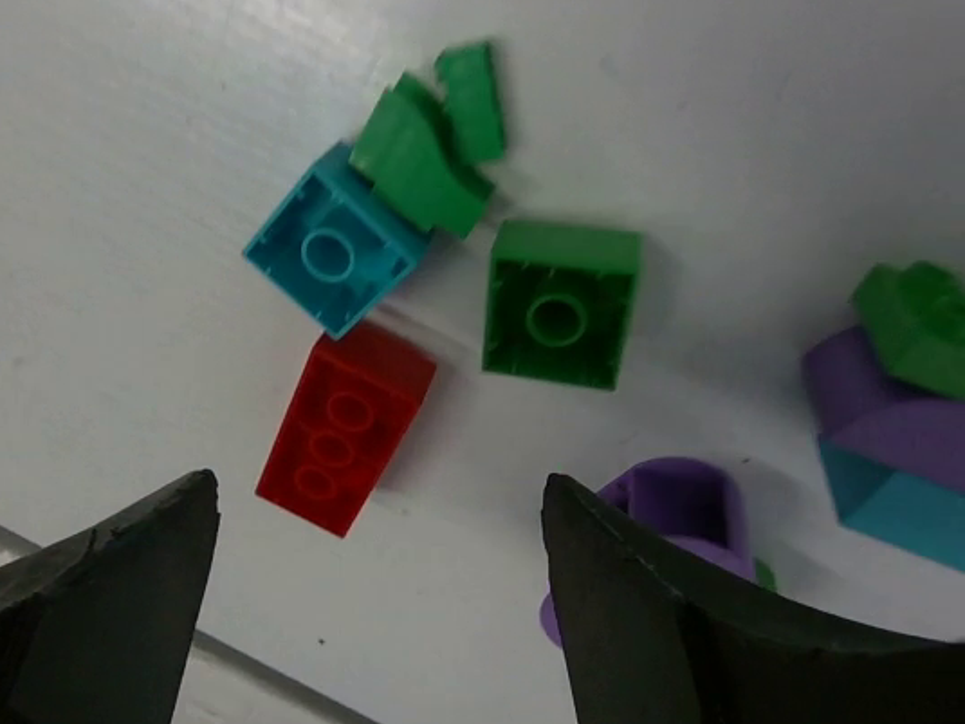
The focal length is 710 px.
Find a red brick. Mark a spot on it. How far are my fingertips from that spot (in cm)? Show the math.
Where the fingertips would meet: at (376, 489), depth ≈ 14.9 cm
Red brick: at (349, 430), depth ≈ 19.6 cm
Ahead = object depth - fingertip depth = 19.6 - 14.9 = 4.7 cm
Right of the fingertips ≈ -0.9 cm
Down from the fingertips ≈ -1.0 cm
Straight-line distance = √(ahead² + right² + down²) = √(4.7² + (-0.9)² + (-1.0)²) = 4.9 cm
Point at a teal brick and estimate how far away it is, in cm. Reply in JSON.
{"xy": [334, 260], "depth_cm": 16.9}
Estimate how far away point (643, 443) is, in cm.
19.9
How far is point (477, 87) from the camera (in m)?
0.149
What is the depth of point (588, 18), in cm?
14.2
